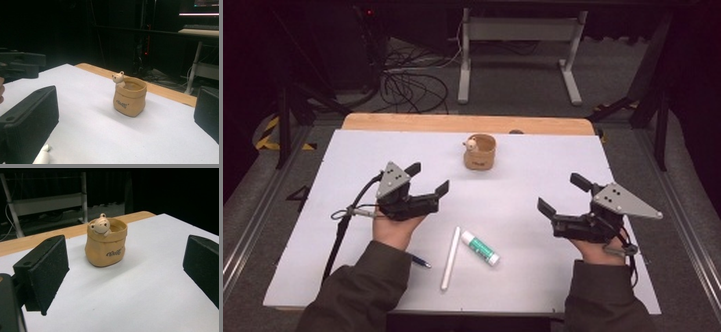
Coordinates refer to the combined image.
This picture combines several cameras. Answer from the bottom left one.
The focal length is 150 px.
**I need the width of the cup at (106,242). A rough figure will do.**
73 mm.

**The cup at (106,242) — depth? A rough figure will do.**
272 mm.

